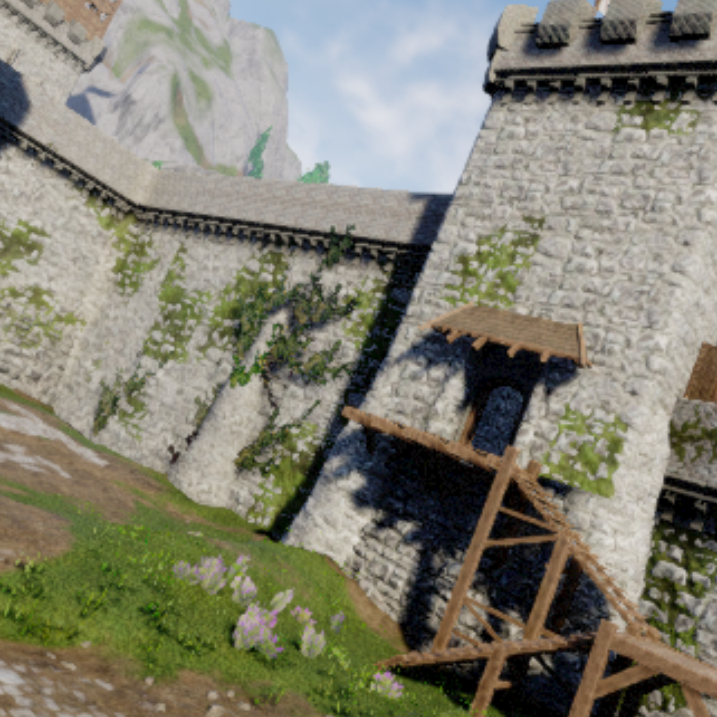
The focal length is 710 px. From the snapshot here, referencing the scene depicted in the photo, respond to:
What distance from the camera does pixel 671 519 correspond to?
20.9m

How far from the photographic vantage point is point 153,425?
37663mm

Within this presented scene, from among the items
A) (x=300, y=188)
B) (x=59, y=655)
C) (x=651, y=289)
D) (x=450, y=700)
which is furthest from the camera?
(x=300, y=188)

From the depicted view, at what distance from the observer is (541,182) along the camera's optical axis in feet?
82.5

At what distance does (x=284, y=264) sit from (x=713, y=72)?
21.0 m

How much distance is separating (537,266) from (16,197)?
99.0 ft

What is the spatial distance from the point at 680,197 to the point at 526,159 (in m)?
6.13

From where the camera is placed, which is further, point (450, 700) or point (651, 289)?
point (651, 289)

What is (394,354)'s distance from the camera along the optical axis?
26235 millimetres

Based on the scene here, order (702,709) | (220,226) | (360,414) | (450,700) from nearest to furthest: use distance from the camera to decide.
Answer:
(702,709), (450,700), (360,414), (220,226)

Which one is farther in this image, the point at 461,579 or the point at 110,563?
the point at 461,579

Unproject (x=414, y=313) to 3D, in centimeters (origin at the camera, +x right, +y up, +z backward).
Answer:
(217, 165, -2637)

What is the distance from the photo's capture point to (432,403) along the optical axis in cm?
2449

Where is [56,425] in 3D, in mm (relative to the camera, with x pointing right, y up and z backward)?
(-14374, -3259, -35851)

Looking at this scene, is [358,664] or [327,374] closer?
[358,664]

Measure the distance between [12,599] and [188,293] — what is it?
28.5 m

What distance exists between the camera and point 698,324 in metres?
22.0

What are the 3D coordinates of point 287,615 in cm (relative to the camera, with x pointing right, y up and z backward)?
(-178, -669, -1870)

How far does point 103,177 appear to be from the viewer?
142ft

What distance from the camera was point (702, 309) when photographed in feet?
72.3

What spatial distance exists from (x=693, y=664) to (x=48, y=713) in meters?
13.5

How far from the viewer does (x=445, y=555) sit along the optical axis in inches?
879

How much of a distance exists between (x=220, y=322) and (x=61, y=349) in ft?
39.7
